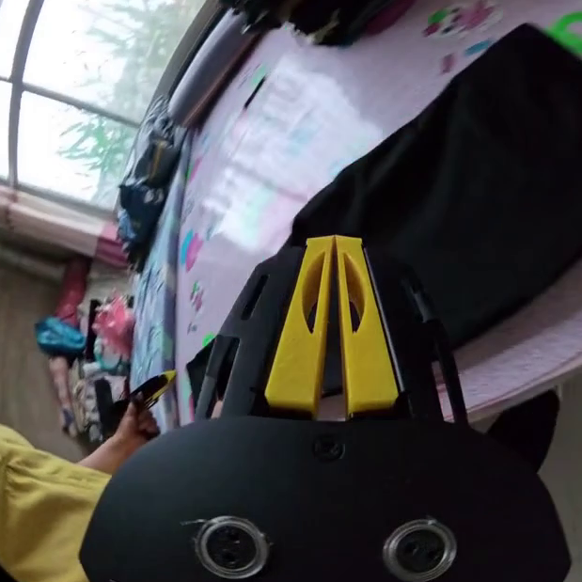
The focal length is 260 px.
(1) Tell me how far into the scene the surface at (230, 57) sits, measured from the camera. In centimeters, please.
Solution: 98.9 centimeters from the camera.
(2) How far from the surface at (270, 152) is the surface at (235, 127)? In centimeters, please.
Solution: About 37.1 centimeters, straight-line.
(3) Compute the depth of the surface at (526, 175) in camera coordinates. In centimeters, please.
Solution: Depth: 14.8 centimeters.
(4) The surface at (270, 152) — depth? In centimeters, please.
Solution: The depth is 54.7 centimeters.
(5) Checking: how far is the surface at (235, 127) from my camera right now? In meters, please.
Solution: Maybe 0.786 meters.
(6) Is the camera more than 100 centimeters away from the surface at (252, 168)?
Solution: no
